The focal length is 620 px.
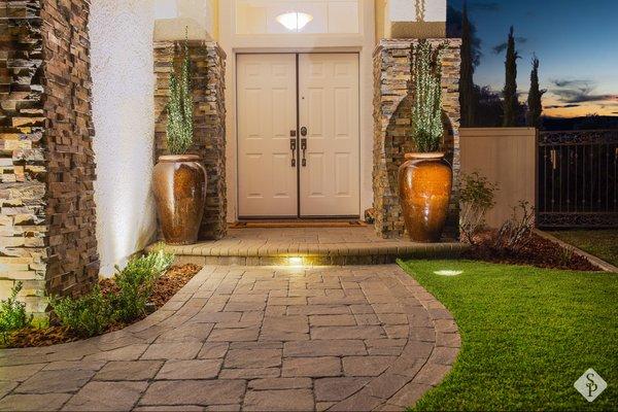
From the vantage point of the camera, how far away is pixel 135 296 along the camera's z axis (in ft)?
13.8

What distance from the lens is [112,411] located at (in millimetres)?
2596

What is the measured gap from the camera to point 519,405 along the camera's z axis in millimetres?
2555

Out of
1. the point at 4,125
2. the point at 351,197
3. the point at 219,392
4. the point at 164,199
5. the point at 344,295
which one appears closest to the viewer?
the point at 219,392

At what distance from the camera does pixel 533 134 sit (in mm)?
9312

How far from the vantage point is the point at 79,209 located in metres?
4.48

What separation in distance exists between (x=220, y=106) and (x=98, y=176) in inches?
95.9

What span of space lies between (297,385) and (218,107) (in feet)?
16.0

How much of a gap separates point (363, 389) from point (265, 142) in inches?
257

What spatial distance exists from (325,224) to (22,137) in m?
5.10

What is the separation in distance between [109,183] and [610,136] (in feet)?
25.1

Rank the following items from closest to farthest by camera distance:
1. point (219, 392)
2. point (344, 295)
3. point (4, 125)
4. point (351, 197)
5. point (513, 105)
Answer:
point (219, 392), point (4, 125), point (344, 295), point (351, 197), point (513, 105)

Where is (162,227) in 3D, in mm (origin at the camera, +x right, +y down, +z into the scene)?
(-1583, 228, 6648)

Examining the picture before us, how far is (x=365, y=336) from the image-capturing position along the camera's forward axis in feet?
12.2

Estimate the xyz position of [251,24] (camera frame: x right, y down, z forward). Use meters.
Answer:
(-0.83, -2.63, 8.93)

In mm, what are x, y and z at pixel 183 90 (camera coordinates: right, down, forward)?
(-1374, -1273, 6770)

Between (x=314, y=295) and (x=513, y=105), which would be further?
(x=513, y=105)

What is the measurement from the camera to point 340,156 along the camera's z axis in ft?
29.7

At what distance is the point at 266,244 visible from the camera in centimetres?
658

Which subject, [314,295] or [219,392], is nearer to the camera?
[219,392]

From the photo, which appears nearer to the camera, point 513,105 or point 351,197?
point 351,197

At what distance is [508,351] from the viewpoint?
3.27 metres

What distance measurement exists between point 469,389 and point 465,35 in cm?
2227
